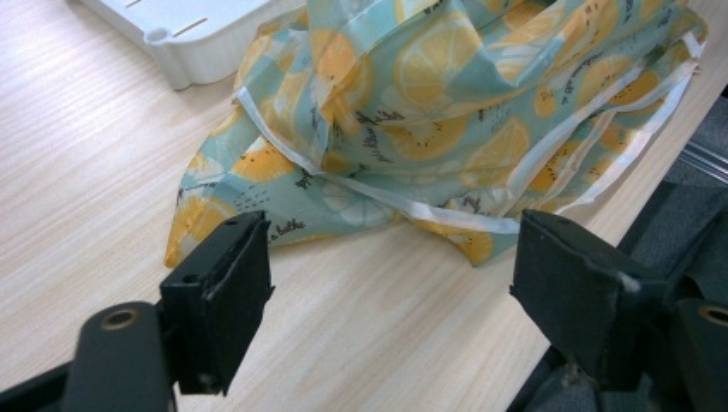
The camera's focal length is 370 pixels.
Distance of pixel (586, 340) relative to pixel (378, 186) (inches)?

About 4.9 in.

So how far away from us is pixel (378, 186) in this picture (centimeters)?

About 18.5 cm.

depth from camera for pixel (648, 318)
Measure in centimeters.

About 6.5 cm.

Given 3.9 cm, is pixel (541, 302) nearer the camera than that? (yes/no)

No.

